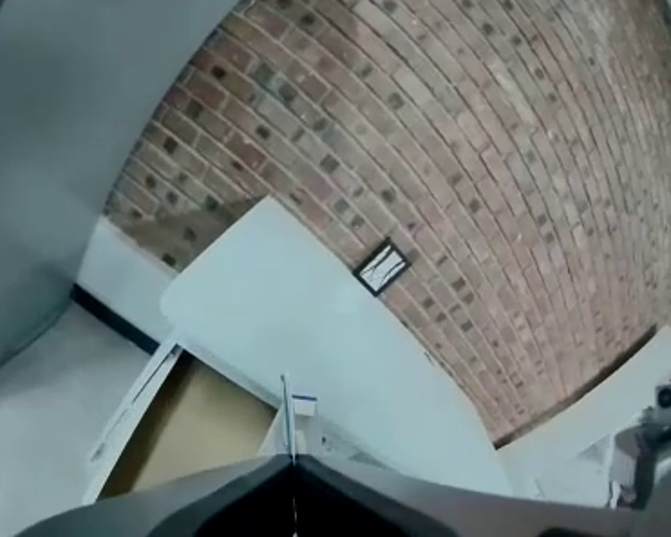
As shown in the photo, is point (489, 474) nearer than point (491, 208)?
Yes

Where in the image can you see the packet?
(286,400)

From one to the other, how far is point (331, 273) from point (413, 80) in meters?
0.55

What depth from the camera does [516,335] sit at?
3.368ft

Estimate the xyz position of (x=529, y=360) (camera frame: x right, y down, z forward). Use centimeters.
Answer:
(89.1, 37.5, 109.7)

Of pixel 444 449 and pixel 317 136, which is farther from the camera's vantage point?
pixel 317 136

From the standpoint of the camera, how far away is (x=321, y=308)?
449 millimetres

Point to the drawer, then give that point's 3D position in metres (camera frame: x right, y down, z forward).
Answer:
(179, 425), at (-0.236, 0.238, 0.330)

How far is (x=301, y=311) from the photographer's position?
1.240 feet

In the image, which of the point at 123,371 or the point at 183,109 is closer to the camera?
the point at 183,109

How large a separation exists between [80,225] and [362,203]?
2.551ft

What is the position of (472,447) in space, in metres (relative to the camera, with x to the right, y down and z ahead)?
(0.408, 0.479, 0.643)

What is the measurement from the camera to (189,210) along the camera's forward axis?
2.386ft

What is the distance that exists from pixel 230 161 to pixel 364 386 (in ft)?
2.12

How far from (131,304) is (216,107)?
0.69 m

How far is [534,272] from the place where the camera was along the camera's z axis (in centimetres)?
91.8

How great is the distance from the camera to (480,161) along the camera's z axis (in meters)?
0.76

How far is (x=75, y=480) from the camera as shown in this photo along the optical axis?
0.36 meters

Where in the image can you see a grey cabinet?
(13, 96)

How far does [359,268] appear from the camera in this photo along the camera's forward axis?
831mm
